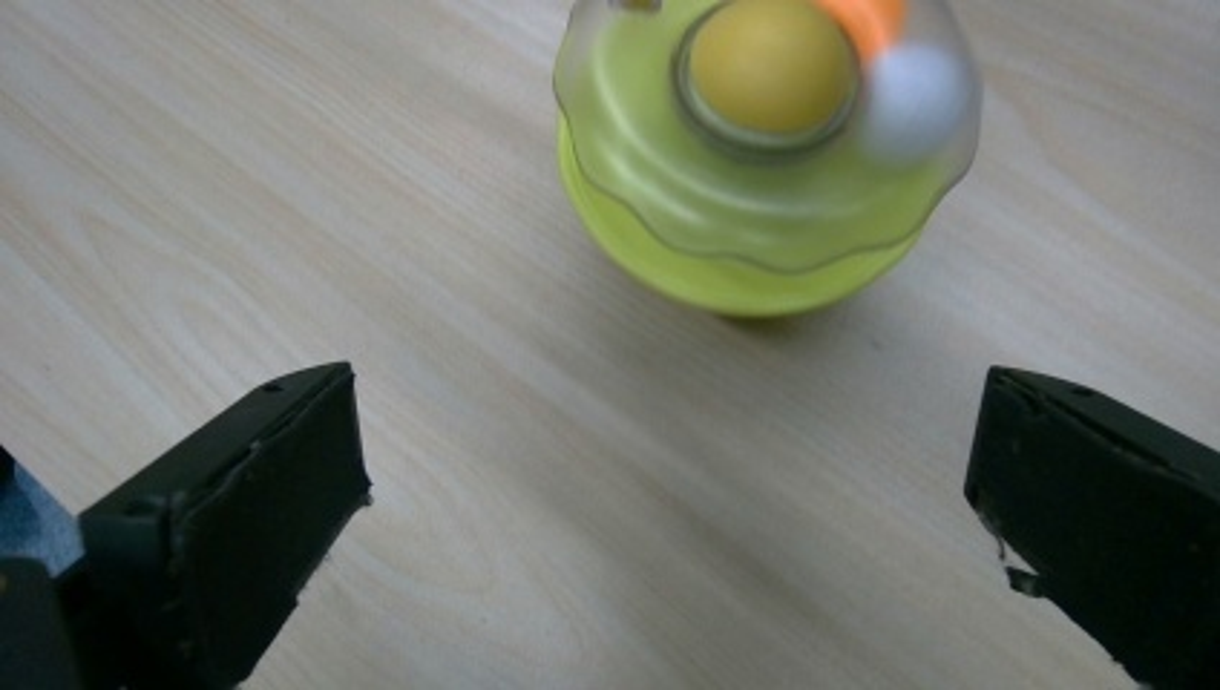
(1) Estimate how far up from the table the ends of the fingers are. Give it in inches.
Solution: approx. 2.1 inches
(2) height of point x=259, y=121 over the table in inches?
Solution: approx. 0.0 inches
